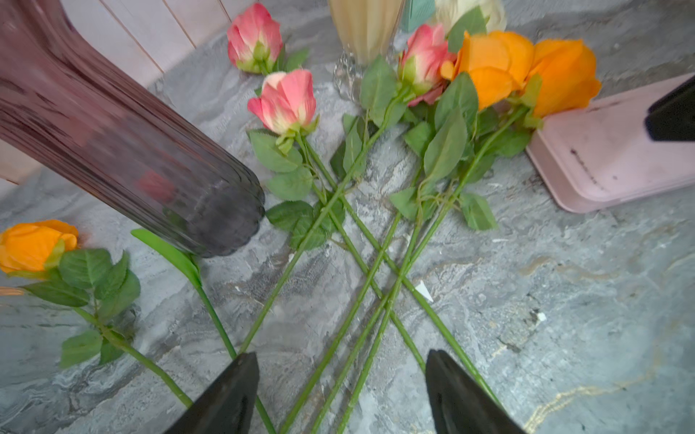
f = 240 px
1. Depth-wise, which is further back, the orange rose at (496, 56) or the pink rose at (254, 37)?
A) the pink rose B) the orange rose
A
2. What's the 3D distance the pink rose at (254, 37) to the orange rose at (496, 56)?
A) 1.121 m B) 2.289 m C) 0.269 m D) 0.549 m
C
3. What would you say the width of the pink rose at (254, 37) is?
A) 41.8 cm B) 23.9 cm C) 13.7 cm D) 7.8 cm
D
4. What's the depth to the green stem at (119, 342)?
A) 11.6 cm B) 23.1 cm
B
